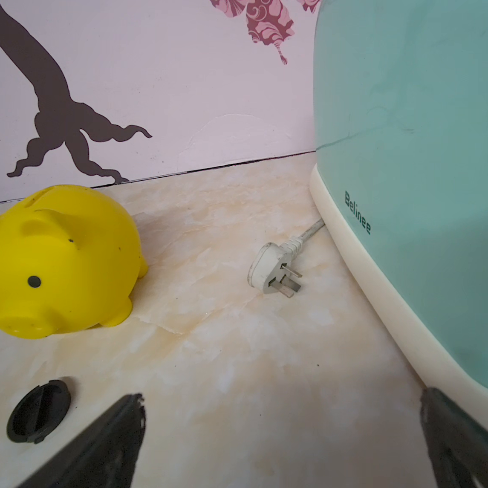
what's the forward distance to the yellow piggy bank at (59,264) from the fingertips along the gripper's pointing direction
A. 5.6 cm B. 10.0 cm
B.
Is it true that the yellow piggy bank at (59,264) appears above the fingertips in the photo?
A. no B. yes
B.
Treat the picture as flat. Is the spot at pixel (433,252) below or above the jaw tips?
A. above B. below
A.
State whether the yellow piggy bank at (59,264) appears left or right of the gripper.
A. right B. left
B.
